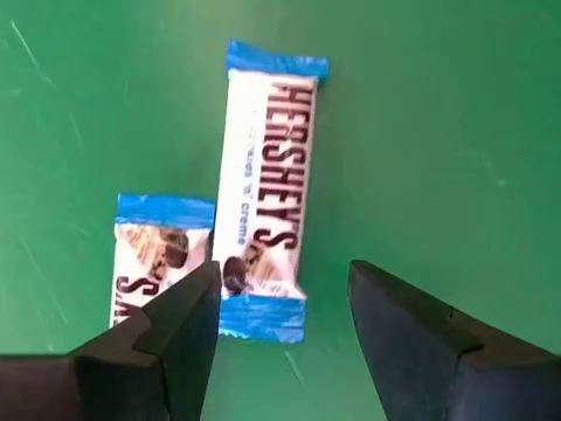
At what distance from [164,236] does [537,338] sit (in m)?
0.130

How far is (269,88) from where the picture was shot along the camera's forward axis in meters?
0.122

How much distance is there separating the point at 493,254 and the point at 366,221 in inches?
1.76

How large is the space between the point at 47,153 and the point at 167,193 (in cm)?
4.5

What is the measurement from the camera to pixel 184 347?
67mm

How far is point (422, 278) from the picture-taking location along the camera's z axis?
0.131 metres

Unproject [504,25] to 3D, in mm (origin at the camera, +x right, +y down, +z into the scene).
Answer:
(76, -63, 134)

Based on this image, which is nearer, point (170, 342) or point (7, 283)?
point (170, 342)

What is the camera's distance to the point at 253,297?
122 millimetres

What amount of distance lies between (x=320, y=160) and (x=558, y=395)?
9.5 cm

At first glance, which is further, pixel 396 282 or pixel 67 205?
pixel 67 205

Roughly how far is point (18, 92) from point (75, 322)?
0.271ft

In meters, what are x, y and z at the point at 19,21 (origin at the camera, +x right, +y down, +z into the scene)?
(-0.092, -0.067, 0.127)

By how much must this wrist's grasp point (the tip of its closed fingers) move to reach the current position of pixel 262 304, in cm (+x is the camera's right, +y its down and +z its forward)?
(-0.9, 1.0, 1.2)

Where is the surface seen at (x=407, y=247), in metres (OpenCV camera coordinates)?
(0.043, 0.012, 0.131)

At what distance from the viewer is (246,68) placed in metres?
0.123

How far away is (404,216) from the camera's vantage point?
0.131m

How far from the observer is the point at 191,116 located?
129mm

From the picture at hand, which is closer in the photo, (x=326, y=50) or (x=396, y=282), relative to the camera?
(x=396, y=282)

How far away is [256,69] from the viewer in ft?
0.404

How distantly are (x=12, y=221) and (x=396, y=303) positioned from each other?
12.7cm

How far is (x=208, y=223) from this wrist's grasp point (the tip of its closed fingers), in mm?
34

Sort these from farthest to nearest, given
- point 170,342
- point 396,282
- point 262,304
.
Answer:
point 262,304 > point 396,282 > point 170,342

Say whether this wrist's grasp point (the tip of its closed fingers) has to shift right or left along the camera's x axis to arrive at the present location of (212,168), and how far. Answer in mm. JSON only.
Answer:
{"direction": "left", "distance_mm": 26}

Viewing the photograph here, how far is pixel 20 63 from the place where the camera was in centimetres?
12.6

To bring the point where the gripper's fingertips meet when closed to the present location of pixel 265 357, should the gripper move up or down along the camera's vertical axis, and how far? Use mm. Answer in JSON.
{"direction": "down", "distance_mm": 30}

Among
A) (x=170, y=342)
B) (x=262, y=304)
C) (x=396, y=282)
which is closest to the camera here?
(x=170, y=342)
